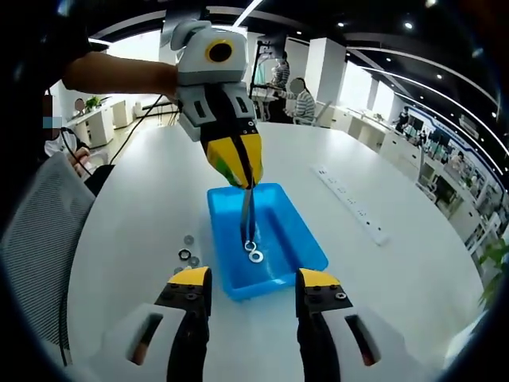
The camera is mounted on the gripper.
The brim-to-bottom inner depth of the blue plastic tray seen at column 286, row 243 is 0.051 metres.
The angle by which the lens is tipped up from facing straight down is 52°.
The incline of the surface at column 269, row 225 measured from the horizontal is 5°.
